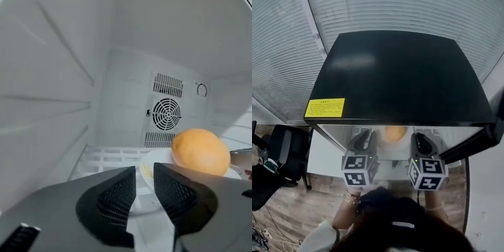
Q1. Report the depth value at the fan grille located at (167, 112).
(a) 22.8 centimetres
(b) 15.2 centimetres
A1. a

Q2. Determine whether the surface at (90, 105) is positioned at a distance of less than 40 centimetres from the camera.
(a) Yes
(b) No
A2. a

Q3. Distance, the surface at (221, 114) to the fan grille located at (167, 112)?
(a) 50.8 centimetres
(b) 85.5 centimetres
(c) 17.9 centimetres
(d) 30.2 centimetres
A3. c

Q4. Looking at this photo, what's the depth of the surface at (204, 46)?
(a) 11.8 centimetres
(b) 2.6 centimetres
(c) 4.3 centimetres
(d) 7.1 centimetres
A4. a

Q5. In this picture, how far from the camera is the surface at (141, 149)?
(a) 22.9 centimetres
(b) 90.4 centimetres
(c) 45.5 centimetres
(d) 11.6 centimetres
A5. a

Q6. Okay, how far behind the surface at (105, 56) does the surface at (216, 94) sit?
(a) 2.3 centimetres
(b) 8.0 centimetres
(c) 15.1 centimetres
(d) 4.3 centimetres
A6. d

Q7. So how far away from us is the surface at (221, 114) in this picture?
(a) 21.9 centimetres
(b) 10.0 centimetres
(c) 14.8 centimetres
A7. a

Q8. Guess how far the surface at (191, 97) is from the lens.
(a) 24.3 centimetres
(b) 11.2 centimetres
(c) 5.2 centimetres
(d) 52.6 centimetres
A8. a

